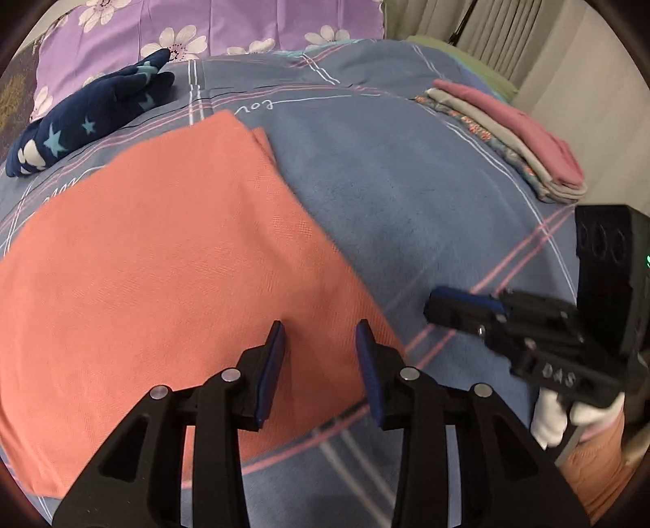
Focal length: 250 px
Operator: Need to know if the spot at pixel (339, 128) is further from the camera than the spot at pixel (227, 284). (yes/no)
Robot: Yes.
Operator: Of the two, the spot at pixel (213, 162) and the spot at pixel (127, 218), which one is farther back?
Robot: The spot at pixel (213, 162).
Operator: Where along the depth axis is the spot at pixel (448, 93), counting from the camera (inches)? A rough figure will do.
Robot: Around 13 in.
Operator: nearer the camera? the spot at pixel (260, 418) or the spot at pixel (352, 449)
Robot: The spot at pixel (260, 418).
Operator: distance from the spot at pixel (339, 128) to the spot at pixel (127, 218) (inches)? A rough figure will do.
Robot: Around 9 in.
